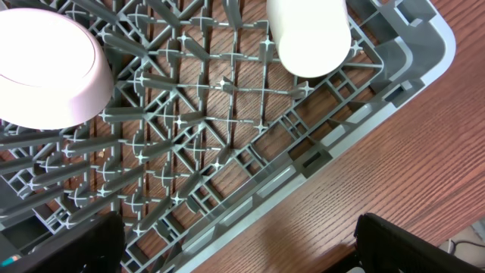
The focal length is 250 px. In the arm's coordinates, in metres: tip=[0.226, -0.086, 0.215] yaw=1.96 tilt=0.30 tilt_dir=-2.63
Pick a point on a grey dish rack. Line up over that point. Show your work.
Grey dish rack: at (408, 48)
Where the gripper would land: (247, 142)
Offset right in the picture ≈ 0.154 m
Offset up in the picture ≈ 0.100 m
Picture right, in the arm's axes = (cos(yaw), sin(yaw)) = (cos(1.96), sin(1.96)) = (-0.379, 0.925)
Picture up, in the arm's axes = (-sin(yaw), cos(yaw)) = (-0.925, -0.379)
Move = offset right × picture right + offset up × picture up = 0.154 × (-0.379, 0.925) + 0.100 × (-0.925, -0.379) = (-0.151, 0.105) m
Goal = tip + move = (0.226, -0.086) + (-0.151, 0.105) = (0.075, 0.019) m
Distance to move = √((-0.151)² + 0.105²) = 0.184 m
Lined up already (within 0.02 m)? 0.184 ≥ 0.02, so no
